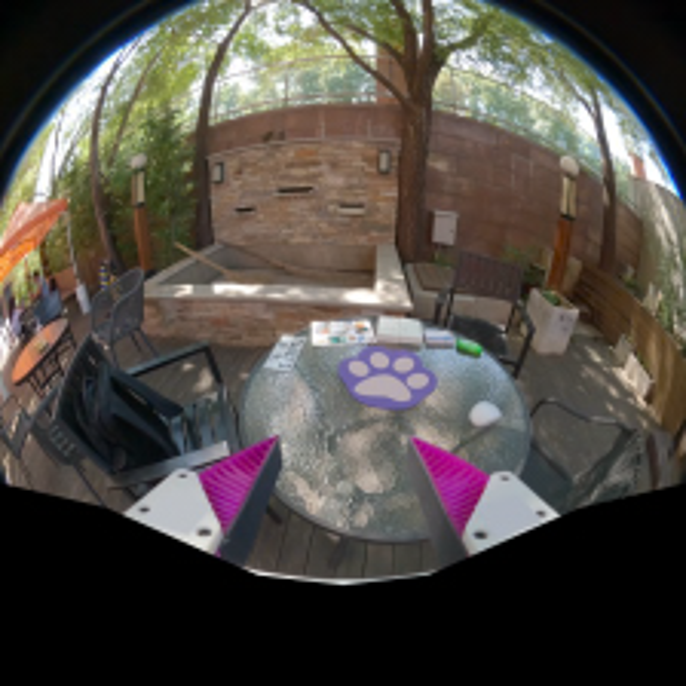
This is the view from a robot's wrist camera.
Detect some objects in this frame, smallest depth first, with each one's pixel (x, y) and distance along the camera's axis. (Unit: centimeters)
- white computer mouse: [482, 414], 56.8 cm
- purple paw print mat: [381, 378], 72.6 cm
- green object: [463, 347], 84.3 cm
- white box: [393, 329], 89.3 cm
- black metal chair: [476, 274], 158.1 cm
- white planter: [555, 326], 192.2 cm
- white box: [445, 222], 311.6 cm

